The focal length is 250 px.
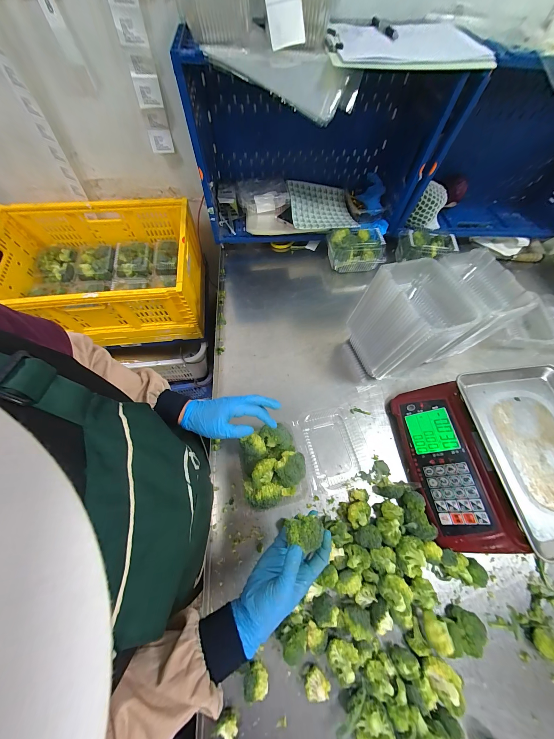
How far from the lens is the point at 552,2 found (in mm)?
551

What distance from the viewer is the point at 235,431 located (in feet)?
1.408

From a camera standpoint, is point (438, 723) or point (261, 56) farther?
point (261, 56)

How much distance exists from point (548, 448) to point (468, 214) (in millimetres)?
825

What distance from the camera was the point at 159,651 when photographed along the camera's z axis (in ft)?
1.002

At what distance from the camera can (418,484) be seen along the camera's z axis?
52.9 cm

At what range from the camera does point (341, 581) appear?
1.485 ft

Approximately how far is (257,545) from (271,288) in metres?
0.664

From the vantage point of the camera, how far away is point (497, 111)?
2.371ft

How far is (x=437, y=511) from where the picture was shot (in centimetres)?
50.1

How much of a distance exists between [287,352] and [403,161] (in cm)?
72.6

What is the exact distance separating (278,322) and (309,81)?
49.6 centimetres

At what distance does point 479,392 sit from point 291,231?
0.665 meters

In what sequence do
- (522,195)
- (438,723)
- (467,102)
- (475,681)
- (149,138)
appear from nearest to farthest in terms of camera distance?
(438,723) < (475,681) < (467,102) < (149,138) < (522,195)

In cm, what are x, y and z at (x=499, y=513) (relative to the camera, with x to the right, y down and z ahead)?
(40.8, 26.3, 45.1)

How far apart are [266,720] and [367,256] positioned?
3.334 feet

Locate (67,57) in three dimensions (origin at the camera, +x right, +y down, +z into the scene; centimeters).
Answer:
(-46.8, -69.7, 55.2)

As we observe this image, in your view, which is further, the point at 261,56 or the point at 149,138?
the point at 149,138

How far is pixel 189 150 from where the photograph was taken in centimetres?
72.4

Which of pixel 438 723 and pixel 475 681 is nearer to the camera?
pixel 438 723

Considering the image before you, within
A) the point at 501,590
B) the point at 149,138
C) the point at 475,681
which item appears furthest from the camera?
the point at 149,138

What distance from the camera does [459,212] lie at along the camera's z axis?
86.8cm

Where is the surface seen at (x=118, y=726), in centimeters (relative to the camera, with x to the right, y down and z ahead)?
(-16.1, 36.4, 25.1)
